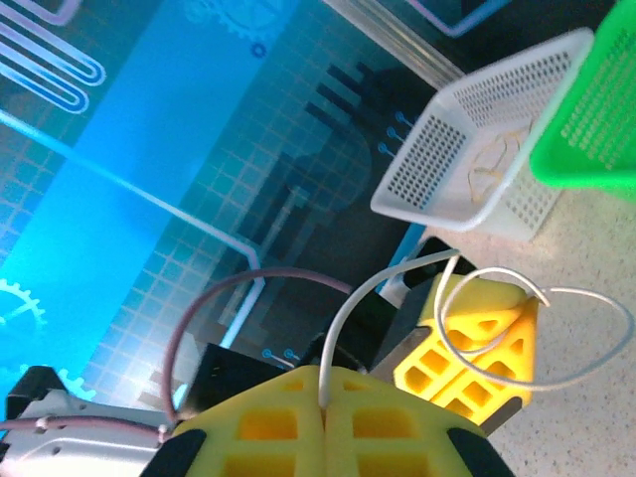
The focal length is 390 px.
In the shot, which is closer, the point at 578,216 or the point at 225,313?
the point at 578,216

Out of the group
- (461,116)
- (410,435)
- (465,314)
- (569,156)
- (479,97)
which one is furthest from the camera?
(461,116)

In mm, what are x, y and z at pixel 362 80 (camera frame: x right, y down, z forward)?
(83, -315, 756)

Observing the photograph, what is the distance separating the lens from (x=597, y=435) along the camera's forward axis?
31.1 centimetres

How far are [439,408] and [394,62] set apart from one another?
811 mm

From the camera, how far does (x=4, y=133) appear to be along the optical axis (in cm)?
61.2

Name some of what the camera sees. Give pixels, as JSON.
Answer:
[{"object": "white cable", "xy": [556, 296]}]

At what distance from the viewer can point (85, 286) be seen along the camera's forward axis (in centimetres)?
66.2

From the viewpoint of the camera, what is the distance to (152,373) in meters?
0.702

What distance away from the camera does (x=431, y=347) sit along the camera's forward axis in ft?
0.500

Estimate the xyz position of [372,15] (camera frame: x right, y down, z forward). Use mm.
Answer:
(99, -428, 728)

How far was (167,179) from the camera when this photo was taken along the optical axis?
680 millimetres

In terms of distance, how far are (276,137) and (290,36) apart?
188mm

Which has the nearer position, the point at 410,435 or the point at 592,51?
the point at 410,435

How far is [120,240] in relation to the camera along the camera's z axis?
26.36 inches

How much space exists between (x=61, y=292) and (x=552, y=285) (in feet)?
2.396

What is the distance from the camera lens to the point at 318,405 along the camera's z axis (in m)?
0.072

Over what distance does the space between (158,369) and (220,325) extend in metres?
0.133
